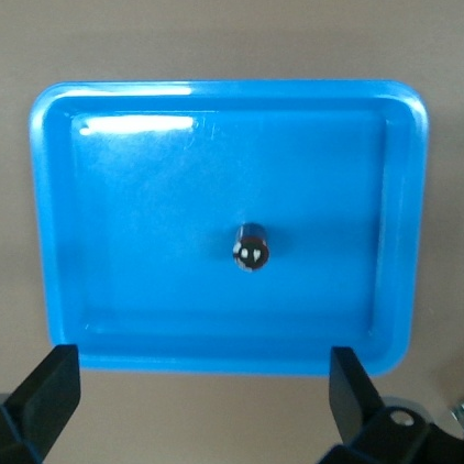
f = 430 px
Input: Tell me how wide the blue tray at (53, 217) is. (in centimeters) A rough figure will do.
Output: Roughly 33 cm.
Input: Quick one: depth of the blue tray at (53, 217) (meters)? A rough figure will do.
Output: Roughly 0.38 m.
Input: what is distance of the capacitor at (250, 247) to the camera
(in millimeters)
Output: Roughly 352 mm.
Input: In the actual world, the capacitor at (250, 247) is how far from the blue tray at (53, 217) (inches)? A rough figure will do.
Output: Roughly 7 in.
